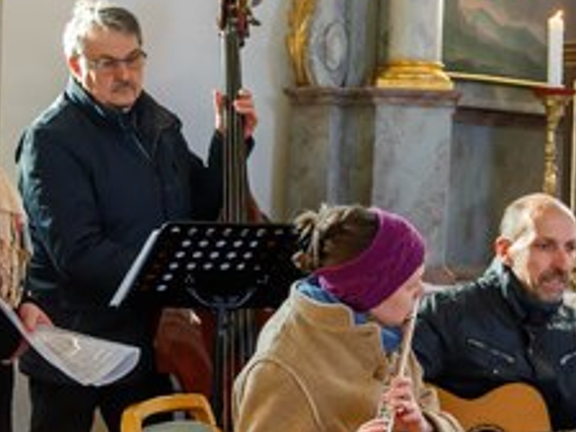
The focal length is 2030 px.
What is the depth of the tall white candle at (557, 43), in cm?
599.6
